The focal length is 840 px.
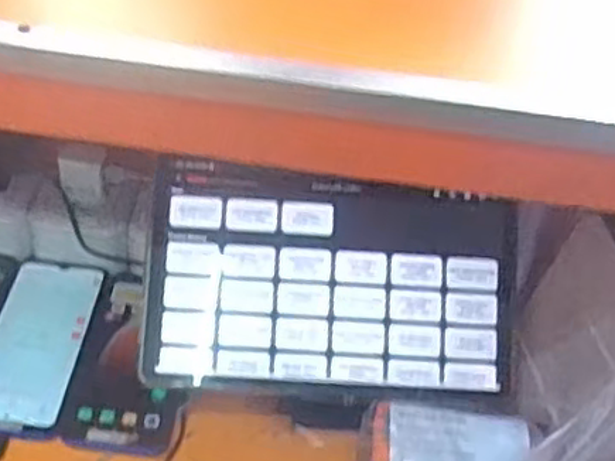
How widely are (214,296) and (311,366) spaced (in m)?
0.082

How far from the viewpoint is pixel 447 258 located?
1.935 ft

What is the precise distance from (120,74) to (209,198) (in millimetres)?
353

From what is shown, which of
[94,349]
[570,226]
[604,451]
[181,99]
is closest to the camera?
[604,451]

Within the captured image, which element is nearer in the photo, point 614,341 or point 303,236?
point 614,341

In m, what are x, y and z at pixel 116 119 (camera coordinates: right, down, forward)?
(-0.207, -0.120, 0.906)

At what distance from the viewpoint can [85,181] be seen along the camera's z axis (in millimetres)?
663

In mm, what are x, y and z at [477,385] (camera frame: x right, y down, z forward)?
(115, 106, 579)

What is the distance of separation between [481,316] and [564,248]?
0.072 meters

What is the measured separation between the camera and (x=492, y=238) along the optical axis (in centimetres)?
59.3

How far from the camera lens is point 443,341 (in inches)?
22.85

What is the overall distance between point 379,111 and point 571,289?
0.862 feet

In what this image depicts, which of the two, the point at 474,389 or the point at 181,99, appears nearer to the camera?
the point at 474,389

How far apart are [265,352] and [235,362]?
21mm

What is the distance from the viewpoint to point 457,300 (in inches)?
23.10

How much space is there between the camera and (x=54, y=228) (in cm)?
68.1

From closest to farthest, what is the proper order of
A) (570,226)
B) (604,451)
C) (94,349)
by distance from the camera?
(604,451) < (570,226) < (94,349)

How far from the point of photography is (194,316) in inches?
22.43

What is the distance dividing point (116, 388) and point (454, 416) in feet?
0.797

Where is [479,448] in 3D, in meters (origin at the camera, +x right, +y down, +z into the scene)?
(0.095, 0.120, 0.466)

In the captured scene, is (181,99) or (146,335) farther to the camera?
(181,99)

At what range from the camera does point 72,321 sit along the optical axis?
638 mm

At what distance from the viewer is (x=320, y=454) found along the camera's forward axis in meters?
0.582
